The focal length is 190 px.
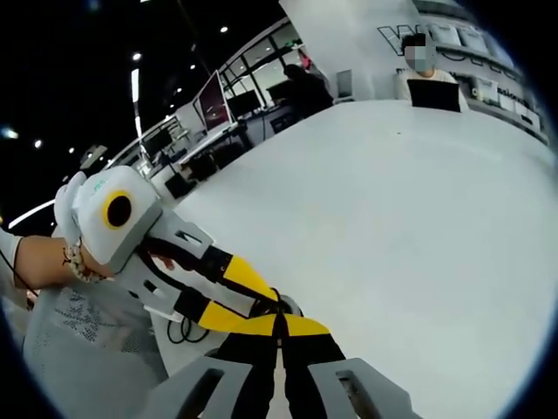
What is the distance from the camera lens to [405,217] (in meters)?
0.168

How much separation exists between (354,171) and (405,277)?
19.7 cm

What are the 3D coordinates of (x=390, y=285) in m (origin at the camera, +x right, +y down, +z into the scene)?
(0.091, 0.051, 0.127)

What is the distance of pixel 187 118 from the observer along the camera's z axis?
14.400 ft

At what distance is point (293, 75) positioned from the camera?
1.667 meters

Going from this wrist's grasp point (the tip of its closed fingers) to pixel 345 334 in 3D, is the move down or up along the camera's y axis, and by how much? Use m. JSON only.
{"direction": "down", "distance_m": 0.021}

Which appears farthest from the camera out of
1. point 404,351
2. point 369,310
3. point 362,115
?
point 362,115

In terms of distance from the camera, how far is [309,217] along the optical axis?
23.2 cm

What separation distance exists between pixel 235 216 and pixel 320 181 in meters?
0.152

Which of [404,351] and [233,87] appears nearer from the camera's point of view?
[404,351]

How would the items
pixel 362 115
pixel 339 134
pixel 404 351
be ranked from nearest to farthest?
pixel 404 351 < pixel 339 134 < pixel 362 115

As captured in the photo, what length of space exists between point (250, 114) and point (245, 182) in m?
2.543

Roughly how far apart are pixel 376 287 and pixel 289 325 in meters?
0.088

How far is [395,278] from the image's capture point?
130 mm

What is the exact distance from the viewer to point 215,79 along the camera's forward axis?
50.1 centimetres

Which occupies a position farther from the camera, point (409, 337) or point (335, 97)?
point (335, 97)

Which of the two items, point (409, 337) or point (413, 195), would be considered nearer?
point (409, 337)

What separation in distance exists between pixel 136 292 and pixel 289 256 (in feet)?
0.503

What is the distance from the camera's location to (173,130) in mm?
4304

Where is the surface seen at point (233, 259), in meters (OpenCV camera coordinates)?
(-0.036, 0.027, 0.138)

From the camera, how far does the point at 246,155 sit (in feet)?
1.973

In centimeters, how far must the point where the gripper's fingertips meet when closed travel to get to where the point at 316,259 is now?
6.8

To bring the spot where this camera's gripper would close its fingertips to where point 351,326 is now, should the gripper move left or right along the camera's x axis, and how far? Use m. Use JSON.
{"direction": "right", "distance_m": 0.050}

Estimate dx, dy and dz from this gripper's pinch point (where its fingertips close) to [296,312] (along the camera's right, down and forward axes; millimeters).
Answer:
(8, 5, 2)

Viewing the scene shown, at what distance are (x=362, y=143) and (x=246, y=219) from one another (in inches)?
11.49

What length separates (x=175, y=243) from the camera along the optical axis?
13.5cm

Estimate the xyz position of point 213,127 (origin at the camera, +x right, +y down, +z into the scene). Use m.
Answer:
(-0.312, -0.451, 0.732)
